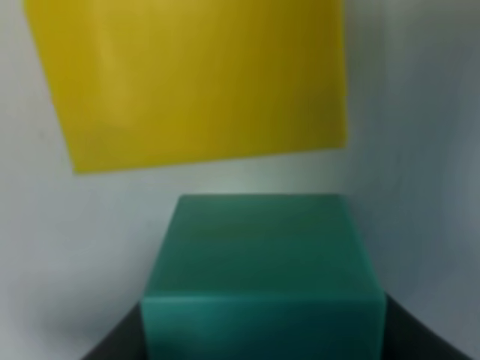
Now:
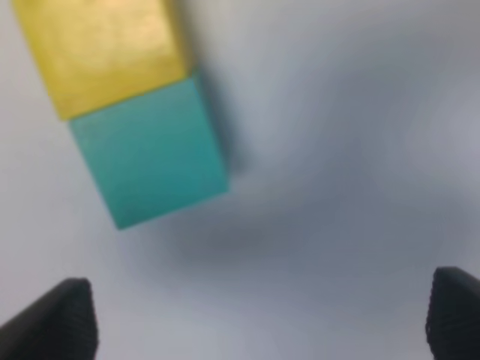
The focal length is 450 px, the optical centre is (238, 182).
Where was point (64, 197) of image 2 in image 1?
[43, 237]
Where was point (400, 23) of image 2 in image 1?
out of view
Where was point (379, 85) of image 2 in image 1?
out of view
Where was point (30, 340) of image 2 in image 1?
on the gripper
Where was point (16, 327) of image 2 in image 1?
on the gripper
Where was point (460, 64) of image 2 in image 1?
out of view
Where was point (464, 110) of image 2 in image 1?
out of view
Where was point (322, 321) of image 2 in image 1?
out of view
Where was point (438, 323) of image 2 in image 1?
on the gripper
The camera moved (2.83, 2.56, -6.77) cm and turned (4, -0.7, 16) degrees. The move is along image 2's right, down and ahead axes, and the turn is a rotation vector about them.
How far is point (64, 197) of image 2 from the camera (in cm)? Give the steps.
Same point in image 1: (43, 237)
Lens distortion: small
Corrected for the turn = (43, 237) rotated by (-4, 0.7, -16) degrees = (74, 320)
Parallax in y = 320 − 197 = 123 px
Pixels from centre = 320 − 182 = 138 px
Depth = (focal length × move down − pixels from centre × move ahead) ÷ parallax = (450 × 2.56 − 138 × (-6.77)) ÷ 123 = (1152 − (-934.26)) ÷ 123 = 2086.26 ÷ 123 = 17.0 cm
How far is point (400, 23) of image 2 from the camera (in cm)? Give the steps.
Same point in image 1: out of view, so can't triangulate
Estimated depth ≈ 16.0 cm
